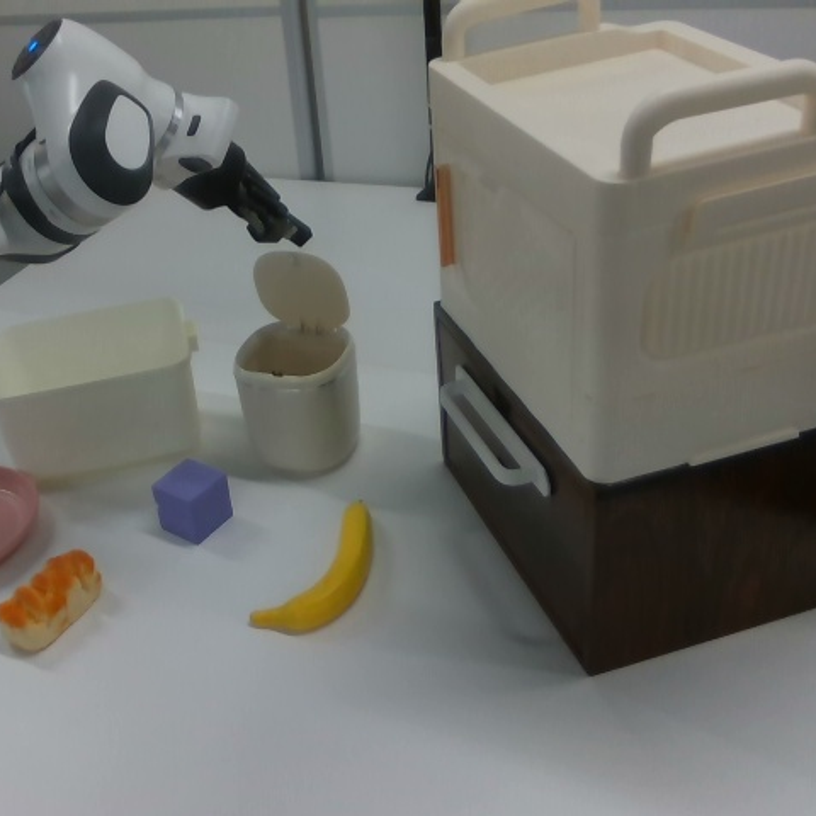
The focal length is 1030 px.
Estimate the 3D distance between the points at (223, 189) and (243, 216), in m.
0.038
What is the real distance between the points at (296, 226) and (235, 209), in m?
0.095
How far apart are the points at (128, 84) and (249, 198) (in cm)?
17.6
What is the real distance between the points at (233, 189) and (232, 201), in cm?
1.3
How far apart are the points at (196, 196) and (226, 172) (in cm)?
3.9
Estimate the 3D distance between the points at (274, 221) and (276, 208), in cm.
4.0
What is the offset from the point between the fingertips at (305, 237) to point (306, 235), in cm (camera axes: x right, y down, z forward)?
0.2, 0.1, -1.8
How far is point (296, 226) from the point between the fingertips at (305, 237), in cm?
2.7
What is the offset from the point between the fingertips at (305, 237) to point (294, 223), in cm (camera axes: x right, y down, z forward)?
-1.2, -1.1, -2.5
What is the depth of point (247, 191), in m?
1.063
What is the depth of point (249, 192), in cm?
106.3
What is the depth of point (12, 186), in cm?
92.3
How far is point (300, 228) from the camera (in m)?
1.129
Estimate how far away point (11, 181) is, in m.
0.925
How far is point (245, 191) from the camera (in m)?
1.059
